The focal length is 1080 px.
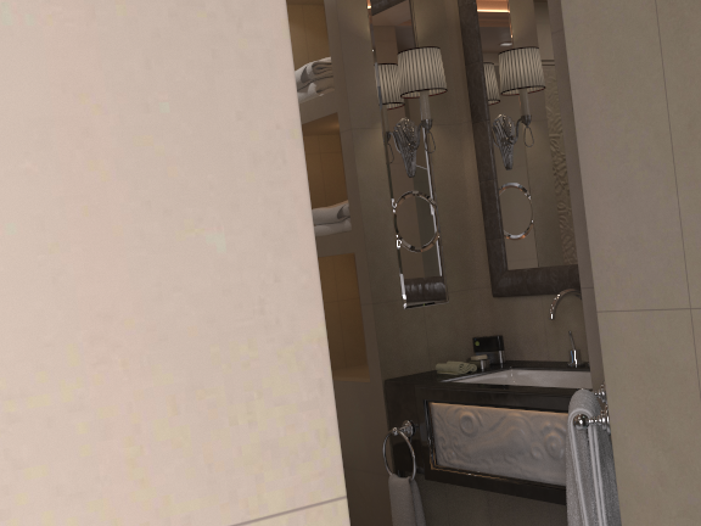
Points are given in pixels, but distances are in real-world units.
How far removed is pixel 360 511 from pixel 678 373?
263 cm

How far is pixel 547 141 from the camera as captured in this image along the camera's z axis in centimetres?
377

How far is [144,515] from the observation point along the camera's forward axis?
1.87 feet

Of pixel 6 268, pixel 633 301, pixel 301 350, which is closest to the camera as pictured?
pixel 6 268

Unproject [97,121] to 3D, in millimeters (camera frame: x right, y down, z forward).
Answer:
(-133, -74, 570)

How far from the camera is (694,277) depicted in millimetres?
1662

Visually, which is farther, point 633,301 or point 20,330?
point 633,301

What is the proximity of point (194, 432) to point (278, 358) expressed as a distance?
7cm

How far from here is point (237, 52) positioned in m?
0.62

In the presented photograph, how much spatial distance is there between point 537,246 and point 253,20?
10.9 feet

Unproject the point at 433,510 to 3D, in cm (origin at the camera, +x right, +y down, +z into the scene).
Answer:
(31, 93, 403)

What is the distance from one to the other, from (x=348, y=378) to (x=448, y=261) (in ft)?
2.01

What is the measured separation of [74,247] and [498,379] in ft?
11.1

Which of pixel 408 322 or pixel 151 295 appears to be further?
pixel 408 322

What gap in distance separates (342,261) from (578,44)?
2.92 metres

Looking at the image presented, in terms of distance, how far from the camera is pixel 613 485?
230 centimetres

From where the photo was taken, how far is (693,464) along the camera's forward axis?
1700mm

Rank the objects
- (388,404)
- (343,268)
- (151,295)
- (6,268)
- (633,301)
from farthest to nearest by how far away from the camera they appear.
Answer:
(343,268), (388,404), (633,301), (151,295), (6,268)

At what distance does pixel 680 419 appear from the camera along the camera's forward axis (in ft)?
5.62

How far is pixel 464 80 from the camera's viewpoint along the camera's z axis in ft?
13.6

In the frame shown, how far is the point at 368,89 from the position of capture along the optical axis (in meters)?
3.99

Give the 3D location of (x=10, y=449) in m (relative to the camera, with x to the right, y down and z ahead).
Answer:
(-0.17, 0.09, 0.53)

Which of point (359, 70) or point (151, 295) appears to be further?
point (359, 70)
